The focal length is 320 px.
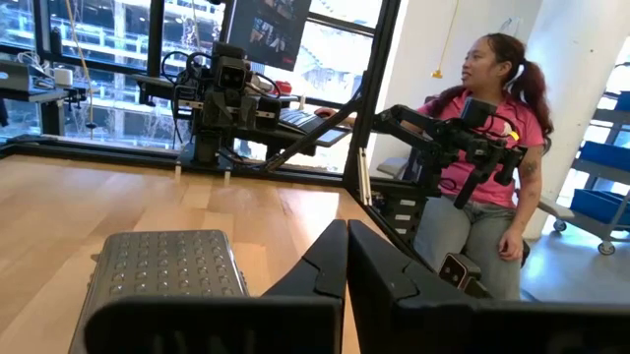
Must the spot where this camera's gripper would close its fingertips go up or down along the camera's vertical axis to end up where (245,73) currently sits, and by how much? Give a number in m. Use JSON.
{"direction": "up", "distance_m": 0.210}

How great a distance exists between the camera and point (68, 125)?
1778 millimetres

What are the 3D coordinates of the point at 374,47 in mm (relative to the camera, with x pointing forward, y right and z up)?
(766, 137, 319)

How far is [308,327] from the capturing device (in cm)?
3.5

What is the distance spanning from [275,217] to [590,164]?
344.2 centimetres

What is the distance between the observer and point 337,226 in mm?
96

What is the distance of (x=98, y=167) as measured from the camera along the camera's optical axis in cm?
65.0

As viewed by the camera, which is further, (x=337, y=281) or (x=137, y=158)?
(x=137, y=158)

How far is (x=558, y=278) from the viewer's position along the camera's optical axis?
2.302 m

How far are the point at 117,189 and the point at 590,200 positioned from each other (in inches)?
145.19

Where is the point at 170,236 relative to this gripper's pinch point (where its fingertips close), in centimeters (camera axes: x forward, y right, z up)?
(24.8, -17.6, -4.5)

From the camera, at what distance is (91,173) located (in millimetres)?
616

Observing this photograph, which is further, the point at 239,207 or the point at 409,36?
the point at 409,36

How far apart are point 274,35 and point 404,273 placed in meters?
1.278

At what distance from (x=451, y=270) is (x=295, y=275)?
430 millimetres

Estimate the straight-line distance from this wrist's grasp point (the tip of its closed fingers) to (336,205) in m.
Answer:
0.612

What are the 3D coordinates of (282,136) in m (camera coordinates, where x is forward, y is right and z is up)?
(0.982, -0.110, 0.135)

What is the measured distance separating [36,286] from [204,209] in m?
0.261

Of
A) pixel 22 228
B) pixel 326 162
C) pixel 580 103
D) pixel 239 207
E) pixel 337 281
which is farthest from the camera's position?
pixel 580 103

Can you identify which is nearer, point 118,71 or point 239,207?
point 239,207

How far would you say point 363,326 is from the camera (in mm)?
85

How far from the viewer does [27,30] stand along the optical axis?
243.6 centimetres

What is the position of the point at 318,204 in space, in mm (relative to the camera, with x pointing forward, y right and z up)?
(705, 1, -53)

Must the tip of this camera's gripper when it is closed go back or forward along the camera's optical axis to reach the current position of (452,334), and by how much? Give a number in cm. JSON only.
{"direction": "back", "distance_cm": 6.9}

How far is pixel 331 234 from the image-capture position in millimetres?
89

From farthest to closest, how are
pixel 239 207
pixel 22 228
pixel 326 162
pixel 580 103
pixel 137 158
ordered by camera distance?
pixel 580 103
pixel 326 162
pixel 137 158
pixel 239 207
pixel 22 228

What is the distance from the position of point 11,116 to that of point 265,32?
1410mm
